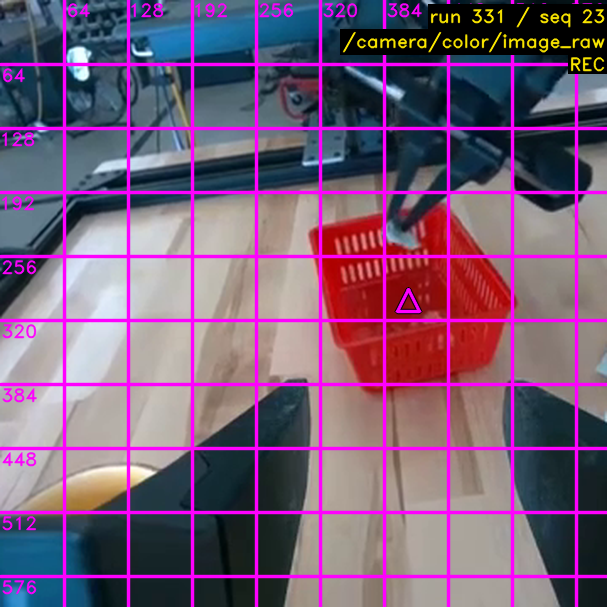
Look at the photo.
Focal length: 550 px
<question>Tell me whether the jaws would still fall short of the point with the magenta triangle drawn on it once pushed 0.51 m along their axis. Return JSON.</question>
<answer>{"result": false}</answer>
